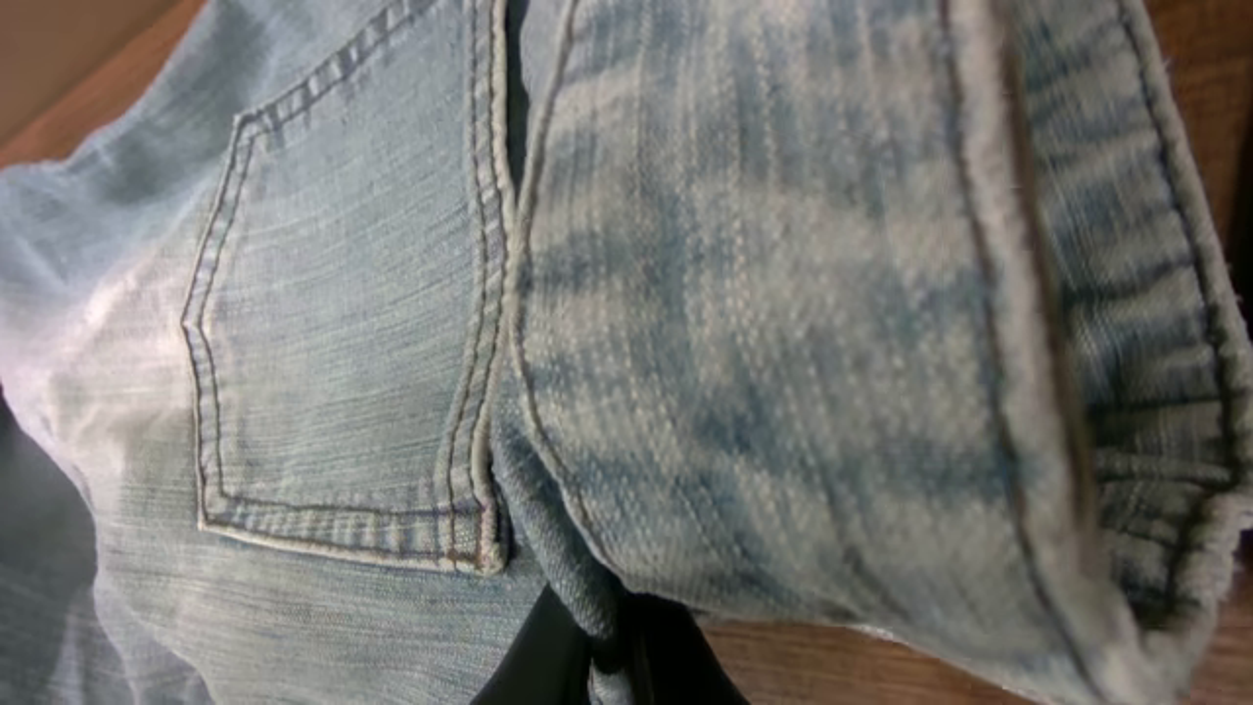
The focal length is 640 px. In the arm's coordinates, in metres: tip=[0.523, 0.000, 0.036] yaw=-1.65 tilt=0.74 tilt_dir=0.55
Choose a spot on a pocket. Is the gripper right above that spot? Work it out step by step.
Pocket: pixel (345, 335)
Going straight down, the gripper lands at: (632, 578)
Gap right in the picture ≈ -0.083 m
Gap up in the picture ≈ 0.046 m
Picture right, in the arm's axes = (cos(yaw), sin(yaw)) = (cos(-1.65), sin(-1.65)) = (-0.079, -0.997)
Picture up, in the arm's axes = (-sin(yaw), cos(yaw)) = (0.997, -0.079)
Move = gap right · picture right + gap up · picture up = -0.083 · (-0.079, -0.997) + 0.046 · (0.997, -0.079) = (0.052, 0.079) m
Target = tip + move = (0.523, 0.000) + (0.052, 0.079) = (0.575, 0.079) m
Length of the move = √(0.052² + 0.079²) = 0.095 m
Lined up (within 0.02 m)? 0.095 ≥ 0.02, so no
